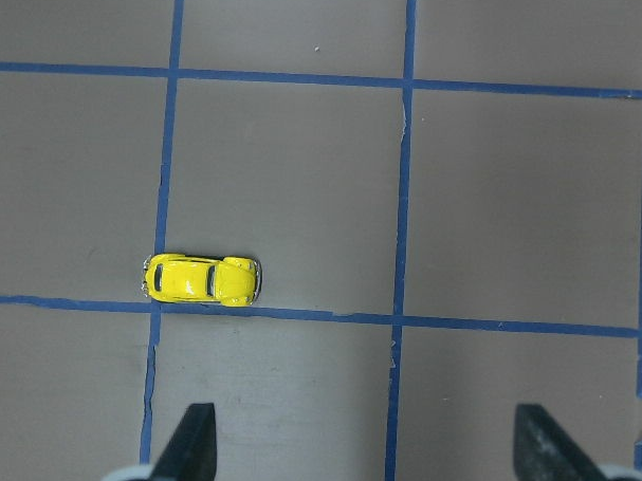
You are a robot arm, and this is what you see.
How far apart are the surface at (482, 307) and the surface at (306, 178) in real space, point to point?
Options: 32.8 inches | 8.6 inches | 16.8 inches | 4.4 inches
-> 8.6 inches
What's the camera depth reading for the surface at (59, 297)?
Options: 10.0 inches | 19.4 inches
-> 19.4 inches
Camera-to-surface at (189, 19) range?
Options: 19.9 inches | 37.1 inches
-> 19.9 inches
